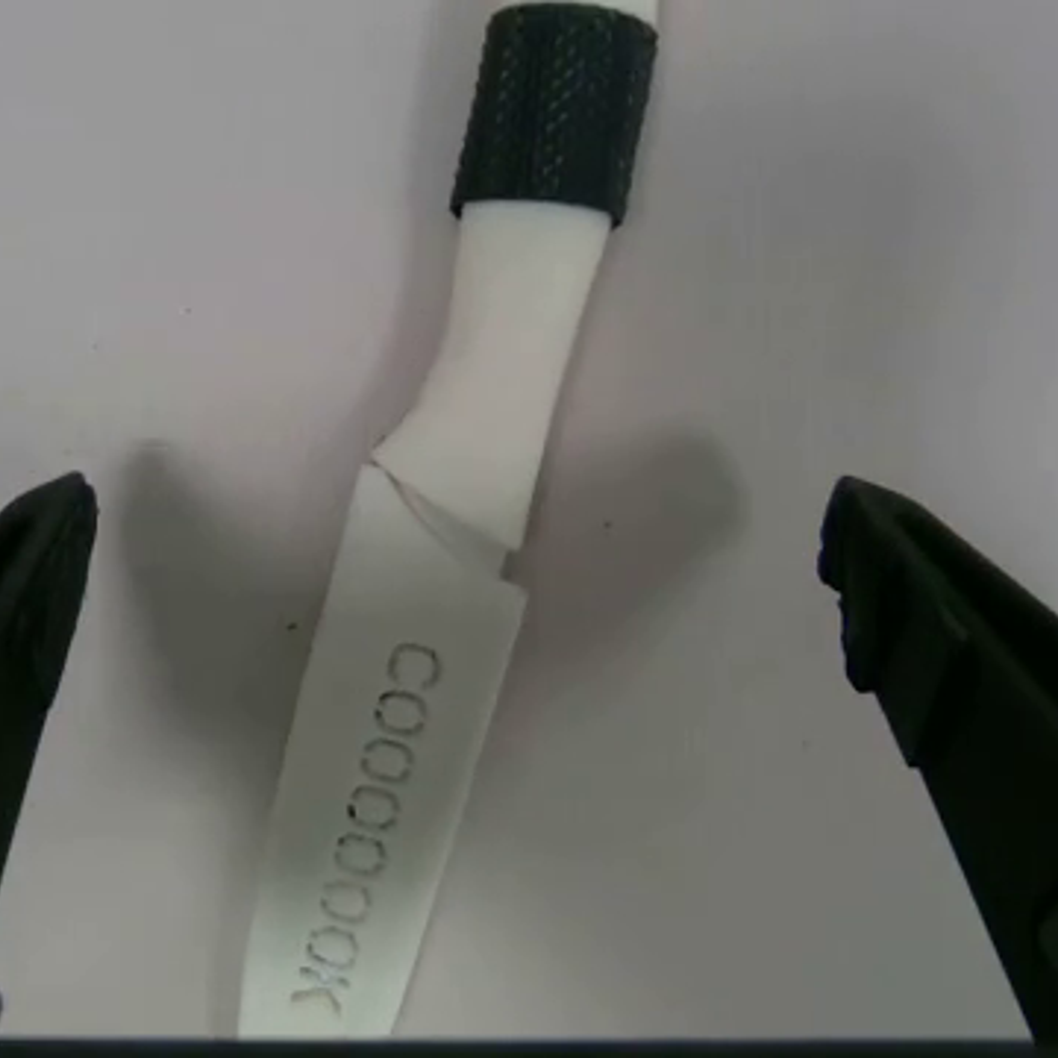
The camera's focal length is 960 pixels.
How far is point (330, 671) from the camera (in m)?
0.129
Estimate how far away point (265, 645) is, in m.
0.132
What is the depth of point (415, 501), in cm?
12.4
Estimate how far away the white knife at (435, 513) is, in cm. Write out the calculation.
True span ≈ 2.3 cm
Opposite edges: (353, 491), (523, 538)
Span in pixels = √((523 - 353)² + (538 - 491)²) = 176 px
Distance = focal length × true span / span in pixels = 960 × 2.3 / 176 = 12.5 cm
